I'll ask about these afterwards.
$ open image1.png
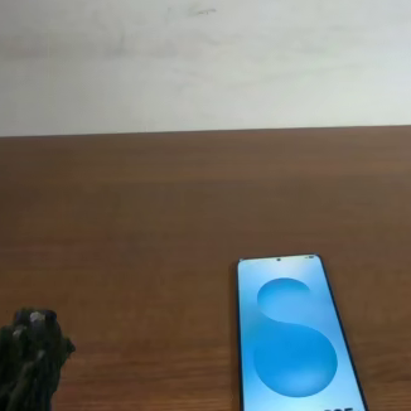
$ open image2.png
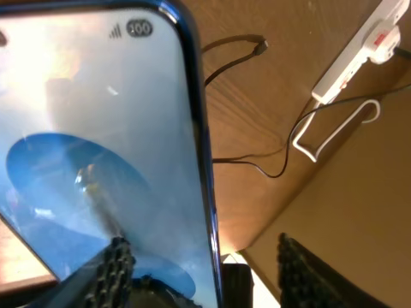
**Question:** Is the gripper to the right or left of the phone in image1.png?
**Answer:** Left.

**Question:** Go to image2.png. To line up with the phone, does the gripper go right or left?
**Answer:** Left.

